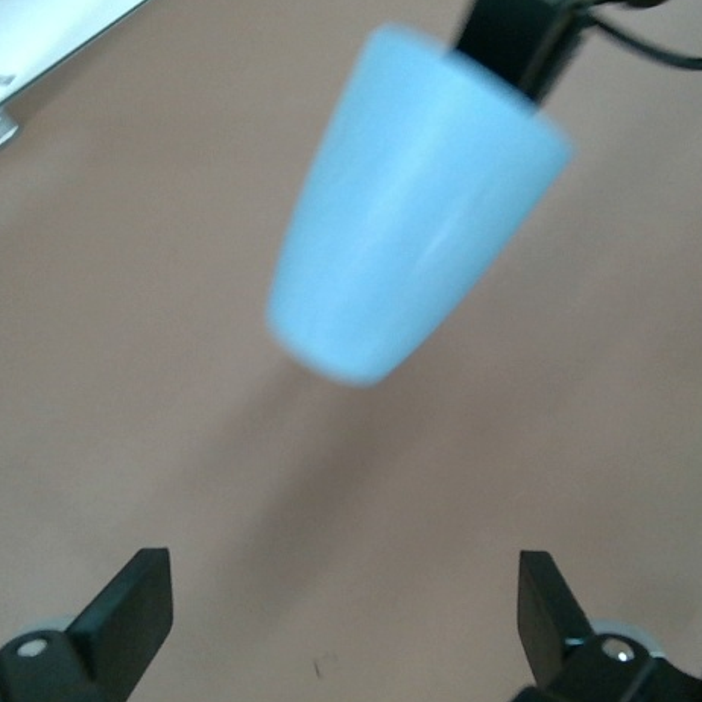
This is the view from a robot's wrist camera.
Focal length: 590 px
What's the spacing between the jaw tips and the light-blue cup near [435, 158] (centimeters)?
Straight-line range from the fingertips to the light-blue cup near [435, 158]: 19.0 centimetres.
